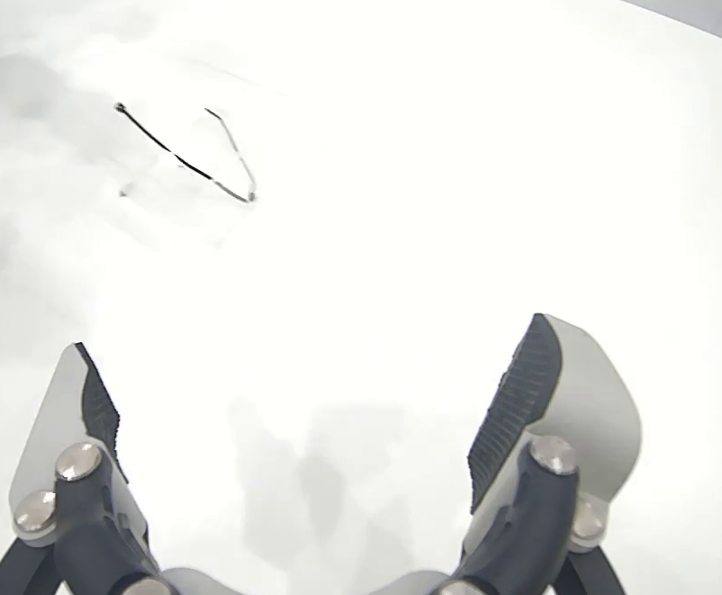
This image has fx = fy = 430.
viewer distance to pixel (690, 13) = 112.5 centimeters
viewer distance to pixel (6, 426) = 22.1 centimeters
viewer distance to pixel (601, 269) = 25.1 centimeters
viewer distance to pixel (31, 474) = 8.0 centimeters
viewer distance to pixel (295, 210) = 27.7 centimeters
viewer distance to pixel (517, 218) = 26.8 centimeters
